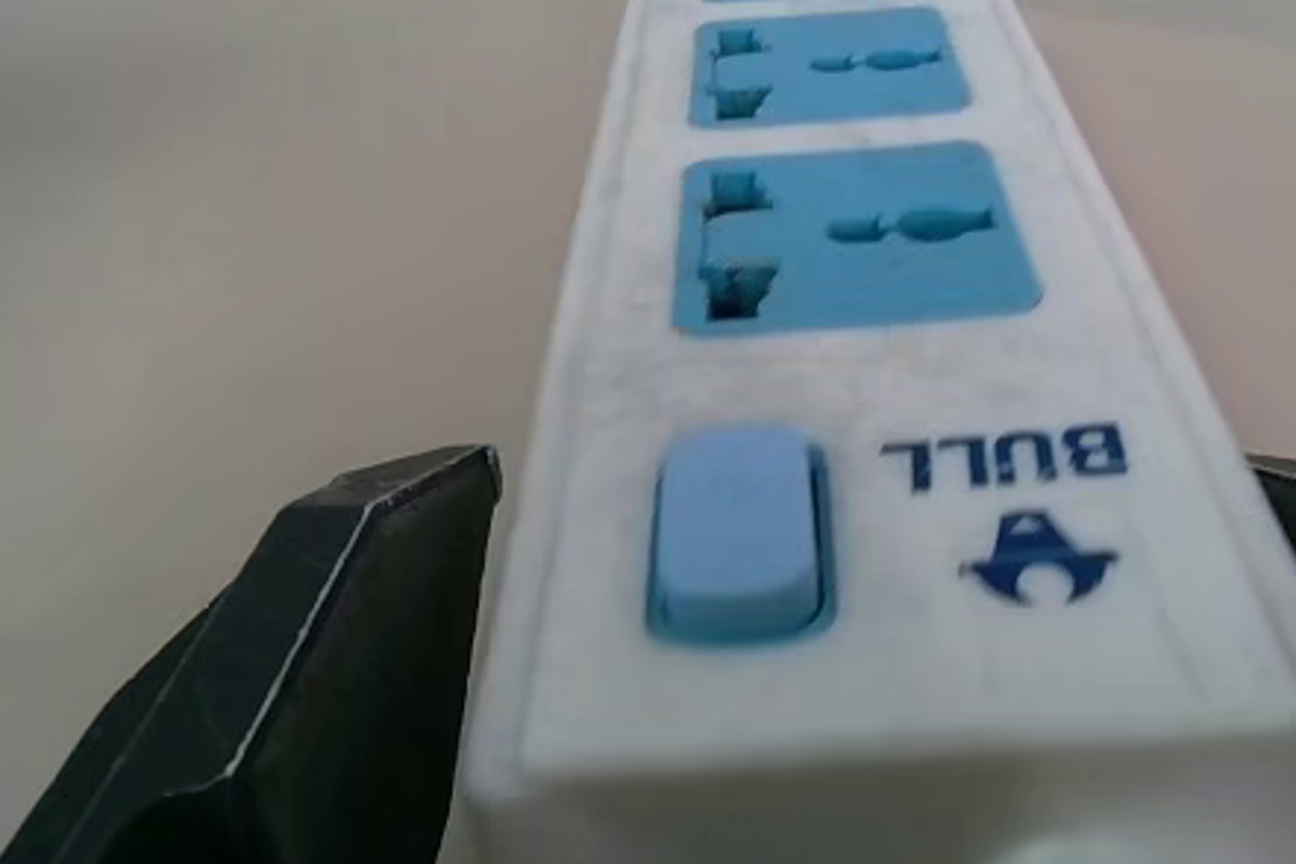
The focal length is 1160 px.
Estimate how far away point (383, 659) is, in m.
0.073
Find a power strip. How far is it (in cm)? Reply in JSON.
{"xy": [912, 645], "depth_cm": 7.1}
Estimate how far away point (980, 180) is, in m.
0.116
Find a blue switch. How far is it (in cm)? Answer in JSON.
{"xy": [744, 518], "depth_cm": 7.6}
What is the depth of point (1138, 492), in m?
0.079
